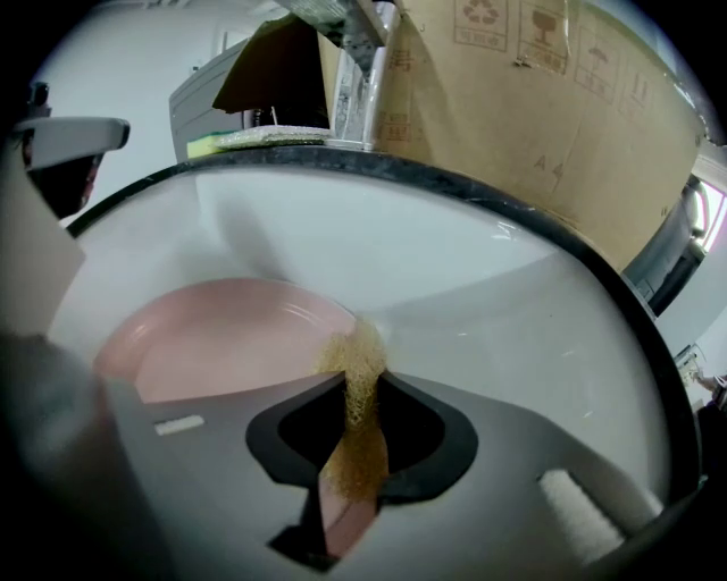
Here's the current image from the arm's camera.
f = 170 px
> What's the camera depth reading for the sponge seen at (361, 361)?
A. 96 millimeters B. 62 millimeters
A
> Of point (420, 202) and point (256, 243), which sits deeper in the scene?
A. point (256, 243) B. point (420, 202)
A
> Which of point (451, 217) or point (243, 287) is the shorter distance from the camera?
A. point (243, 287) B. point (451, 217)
B
